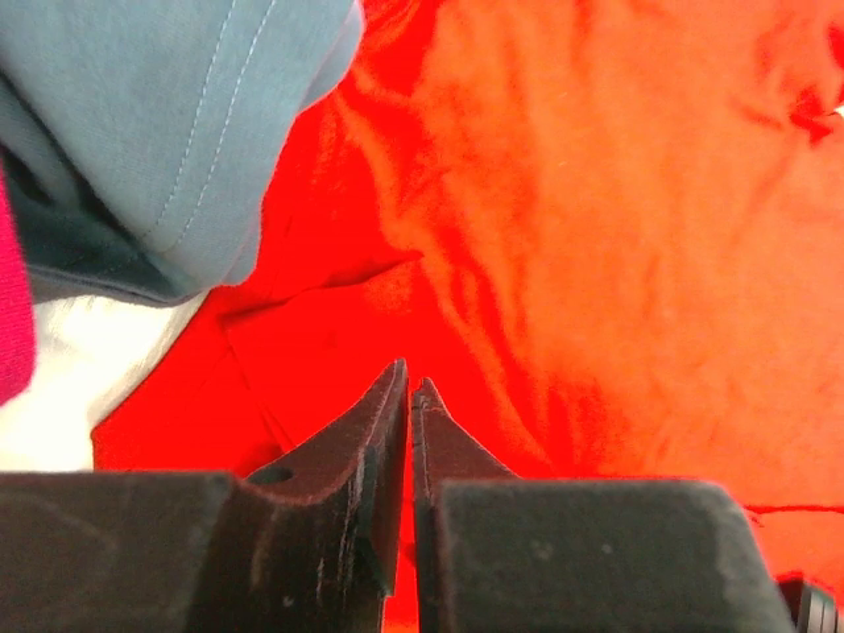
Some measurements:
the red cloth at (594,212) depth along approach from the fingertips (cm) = 12.0
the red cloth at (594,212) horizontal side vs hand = right
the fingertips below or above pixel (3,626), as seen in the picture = above
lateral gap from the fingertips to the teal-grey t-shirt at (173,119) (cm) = 4.1 left
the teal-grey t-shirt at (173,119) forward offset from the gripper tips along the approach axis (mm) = 9
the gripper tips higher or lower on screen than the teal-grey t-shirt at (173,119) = lower
